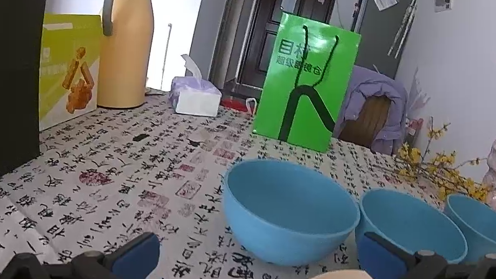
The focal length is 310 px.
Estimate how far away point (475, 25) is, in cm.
151.9
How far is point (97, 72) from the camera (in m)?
0.58
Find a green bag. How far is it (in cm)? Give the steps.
Position in the image: (313, 57)
Edges: (267, 72), (345, 94)
Apparent size = √((345 - 267)² + (94 - 72)²) = 81 px
True size ≈ 17.8 cm
Distance from the camera = focal length · true size / apparent size = 310 · 17.8 / 81 = 68.1 cm
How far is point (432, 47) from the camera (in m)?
2.20
